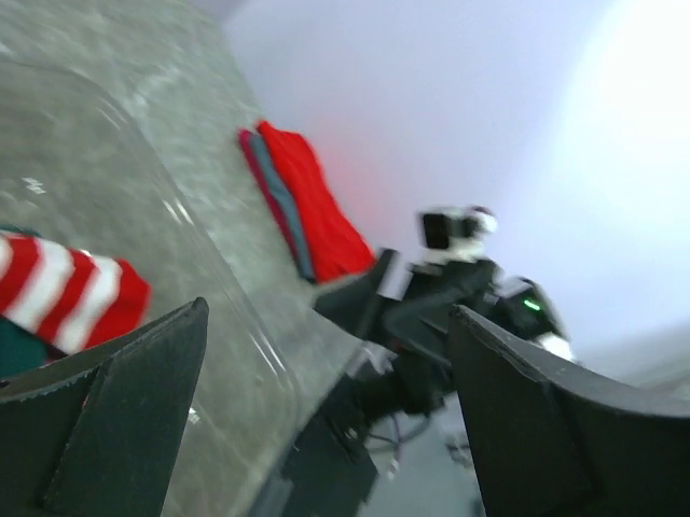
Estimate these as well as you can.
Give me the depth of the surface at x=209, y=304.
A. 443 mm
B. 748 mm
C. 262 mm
A. 443 mm
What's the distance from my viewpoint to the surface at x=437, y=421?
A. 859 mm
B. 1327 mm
A. 859 mm
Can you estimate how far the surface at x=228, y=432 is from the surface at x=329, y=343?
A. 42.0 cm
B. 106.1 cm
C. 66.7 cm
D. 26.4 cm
D. 26.4 cm
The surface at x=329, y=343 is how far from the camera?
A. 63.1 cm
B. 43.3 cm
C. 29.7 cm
A. 63.1 cm
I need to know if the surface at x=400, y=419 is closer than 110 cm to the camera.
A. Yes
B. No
A. Yes
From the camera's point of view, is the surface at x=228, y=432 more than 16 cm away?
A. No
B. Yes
B. Yes
